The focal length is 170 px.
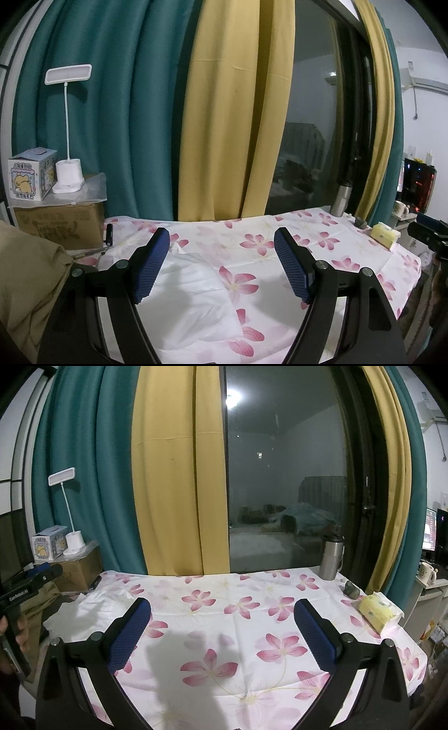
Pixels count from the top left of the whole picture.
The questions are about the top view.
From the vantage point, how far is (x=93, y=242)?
12.32 inches

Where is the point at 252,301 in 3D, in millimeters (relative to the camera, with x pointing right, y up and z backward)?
(57, -234, -276)

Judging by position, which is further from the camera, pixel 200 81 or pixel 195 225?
pixel 195 225

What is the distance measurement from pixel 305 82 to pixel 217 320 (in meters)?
1.195

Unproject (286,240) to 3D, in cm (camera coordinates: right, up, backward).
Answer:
(3.8, -3.5, -9.5)

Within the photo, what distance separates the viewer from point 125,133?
14.87 inches

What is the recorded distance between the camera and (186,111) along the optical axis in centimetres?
41.4

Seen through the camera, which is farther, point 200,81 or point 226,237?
point 226,237

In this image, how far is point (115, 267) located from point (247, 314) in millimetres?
286

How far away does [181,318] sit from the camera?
0.184 meters

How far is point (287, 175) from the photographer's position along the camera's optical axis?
3.223 feet

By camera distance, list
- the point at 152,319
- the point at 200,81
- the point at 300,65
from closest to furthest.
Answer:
the point at 152,319, the point at 200,81, the point at 300,65

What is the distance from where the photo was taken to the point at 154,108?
387 mm

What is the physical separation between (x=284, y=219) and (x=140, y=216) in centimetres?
50.9

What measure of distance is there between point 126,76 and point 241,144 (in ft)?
1.261

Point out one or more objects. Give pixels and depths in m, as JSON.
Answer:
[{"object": "white garment", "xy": [179, 301], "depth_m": 0.208}]

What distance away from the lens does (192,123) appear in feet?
1.398

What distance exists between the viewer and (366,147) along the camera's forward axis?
83.0cm
